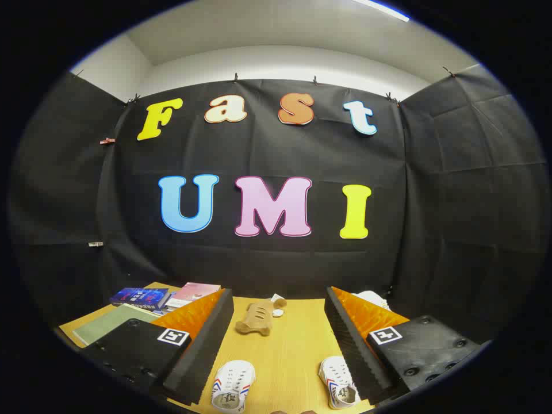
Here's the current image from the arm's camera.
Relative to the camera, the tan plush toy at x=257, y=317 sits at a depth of 52.6 centimetres.
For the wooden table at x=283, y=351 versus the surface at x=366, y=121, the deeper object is the surface at x=366, y=121.
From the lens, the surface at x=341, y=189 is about 89.4 centimetres away.
